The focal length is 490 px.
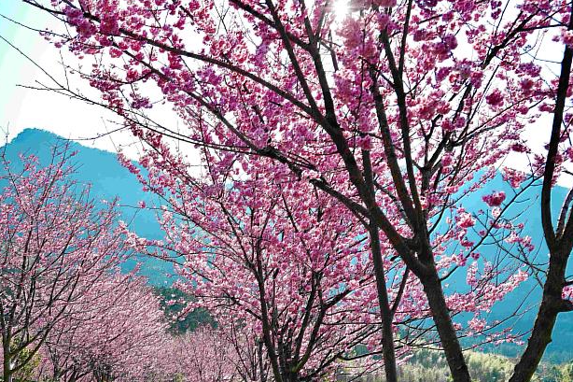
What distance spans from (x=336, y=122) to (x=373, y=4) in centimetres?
67

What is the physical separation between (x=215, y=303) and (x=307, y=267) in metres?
2.80

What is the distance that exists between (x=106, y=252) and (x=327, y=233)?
6.34 meters

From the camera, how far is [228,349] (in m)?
19.9

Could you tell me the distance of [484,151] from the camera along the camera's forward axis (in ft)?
15.3

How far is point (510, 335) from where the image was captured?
5.10 metres

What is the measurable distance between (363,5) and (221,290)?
476cm

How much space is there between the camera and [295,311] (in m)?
5.48

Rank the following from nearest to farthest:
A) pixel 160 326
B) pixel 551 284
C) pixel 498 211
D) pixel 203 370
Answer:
pixel 551 284, pixel 498 211, pixel 203 370, pixel 160 326

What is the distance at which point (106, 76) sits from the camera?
10.9 ft

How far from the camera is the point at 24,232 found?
9.56 m

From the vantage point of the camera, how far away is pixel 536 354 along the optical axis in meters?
2.01

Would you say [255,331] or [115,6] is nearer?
[115,6]

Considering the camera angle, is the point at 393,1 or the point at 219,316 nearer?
the point at 393,1

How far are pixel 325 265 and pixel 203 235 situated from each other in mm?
2269

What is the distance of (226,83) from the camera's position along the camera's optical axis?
13.5ft

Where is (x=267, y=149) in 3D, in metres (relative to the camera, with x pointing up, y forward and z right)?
(0.23, 2.79, -0.11)

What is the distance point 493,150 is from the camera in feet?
15.6

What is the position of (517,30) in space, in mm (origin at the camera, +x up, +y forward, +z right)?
(747, 2380, 1074)

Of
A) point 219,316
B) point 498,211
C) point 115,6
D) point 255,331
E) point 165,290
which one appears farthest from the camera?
point 165,290

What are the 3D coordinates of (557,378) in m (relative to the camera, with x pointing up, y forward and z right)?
(-28.35, 76.07, 40.85)

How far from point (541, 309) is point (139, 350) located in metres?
24.0
